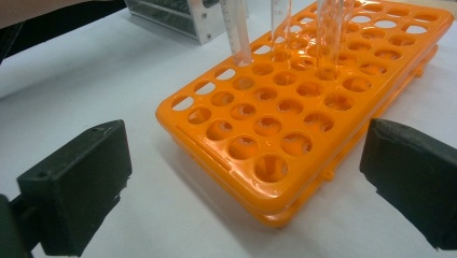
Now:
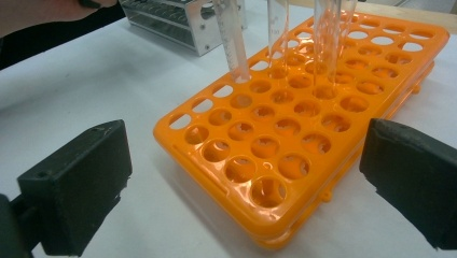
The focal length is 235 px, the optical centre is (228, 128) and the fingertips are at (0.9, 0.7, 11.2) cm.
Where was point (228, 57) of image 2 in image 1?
[231, 41]
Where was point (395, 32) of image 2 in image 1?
[398, 16]
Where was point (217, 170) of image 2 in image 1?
[219, 148]
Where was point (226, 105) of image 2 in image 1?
[229, 87]
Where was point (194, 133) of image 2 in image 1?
[197, 114]
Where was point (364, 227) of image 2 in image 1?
[366, 206]
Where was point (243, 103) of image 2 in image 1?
[245, 85]
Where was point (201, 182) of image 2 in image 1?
[203, 160]
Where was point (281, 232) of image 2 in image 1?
[283, 207]
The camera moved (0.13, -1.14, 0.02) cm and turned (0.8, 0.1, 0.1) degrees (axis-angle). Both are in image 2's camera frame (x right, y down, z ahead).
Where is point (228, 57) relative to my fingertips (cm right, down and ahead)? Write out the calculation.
In image 1: (231, 41)
Lens distortion: small, but the parallax is too slight for a reliable depth
Estimated depth ≈ 18.9 cm
Right of the camera = (x - centre x) · depth / focal length = (228 - 228) · 18.9 / 235 = 0.0 cm
Down from the camera = (y - centre y) · depth / focal length = (57 - 128) · 18.9 / 235 = -5.7 cm
From the fingertips = (right, down, depth) - fingertips = (0.0, -5.7, 18.9) - (0.9, 0.7, 11.2) = (-0.9, -6.4, 7.7) cm
Between the fingers? no
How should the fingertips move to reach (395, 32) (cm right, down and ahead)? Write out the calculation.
In image 1: (398, 16)
Lens distortion: small, but the parallax is too slight for a reliable depth
Estimated depth ≈ 22.4 cm
Right of the camera ≈ 16.1 cm
Down from the camera ≈ -9.3 cm
From the fingertips = (right, down, depth) - fingertips = (16.1, -9.3, 22.4) - (0.9, 0.7, 11.2) = (15.2, -10.0, 11.2) cm
Between the fingers? no
